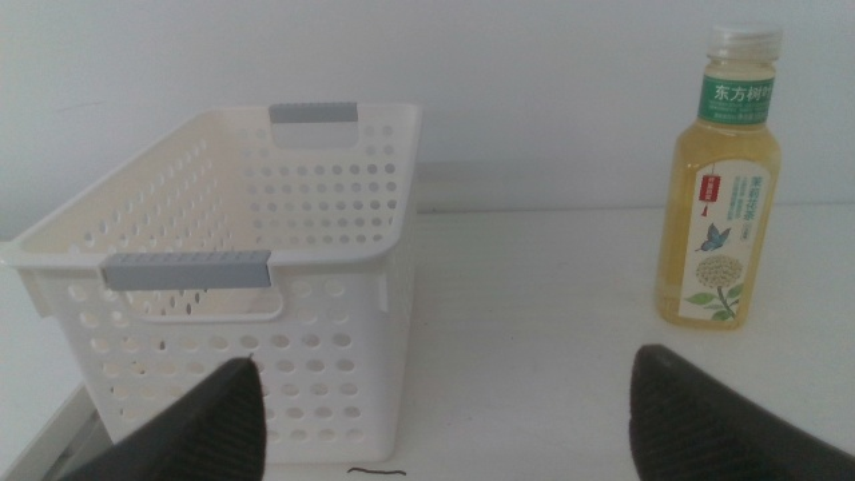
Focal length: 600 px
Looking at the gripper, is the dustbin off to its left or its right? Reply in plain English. The answer is left.
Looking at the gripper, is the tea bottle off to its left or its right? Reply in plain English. The answer is right.
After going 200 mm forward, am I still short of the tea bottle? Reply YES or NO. YES.
